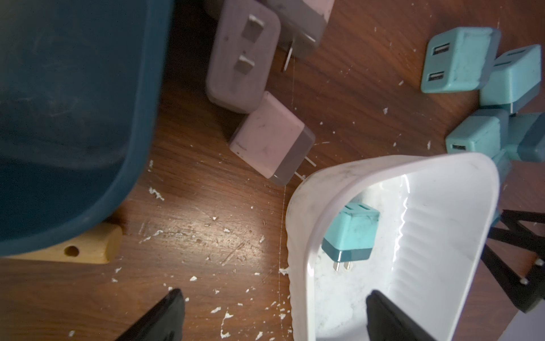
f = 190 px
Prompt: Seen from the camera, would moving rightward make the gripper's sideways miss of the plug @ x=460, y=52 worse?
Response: no

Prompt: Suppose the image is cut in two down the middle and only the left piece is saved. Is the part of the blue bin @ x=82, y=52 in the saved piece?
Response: yes

